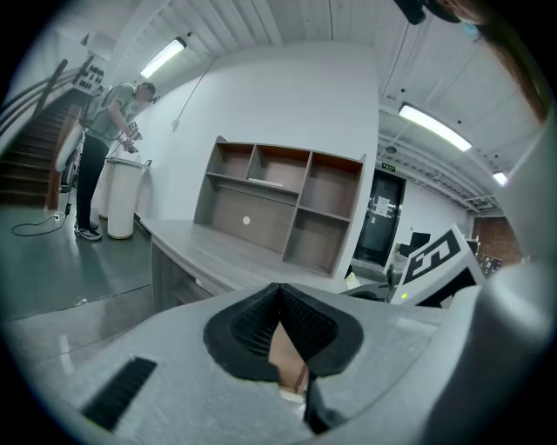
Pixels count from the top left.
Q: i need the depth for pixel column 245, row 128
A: 0.822 m
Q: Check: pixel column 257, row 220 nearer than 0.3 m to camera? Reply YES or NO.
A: NO
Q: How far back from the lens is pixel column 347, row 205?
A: 0.644 m
